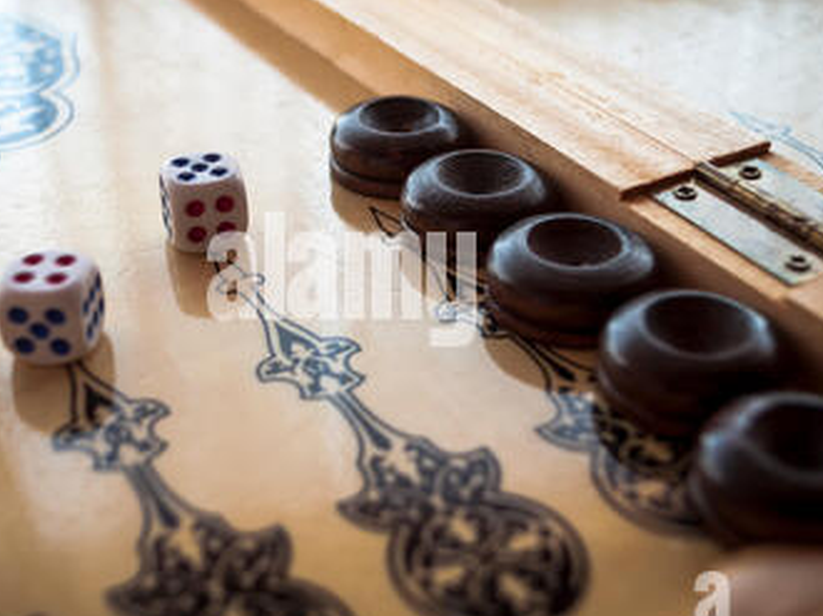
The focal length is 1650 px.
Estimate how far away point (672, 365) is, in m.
0.196
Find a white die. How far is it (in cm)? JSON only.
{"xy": [51, 308], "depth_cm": 20.8}
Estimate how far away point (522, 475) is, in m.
0.198
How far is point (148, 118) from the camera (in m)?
0.275
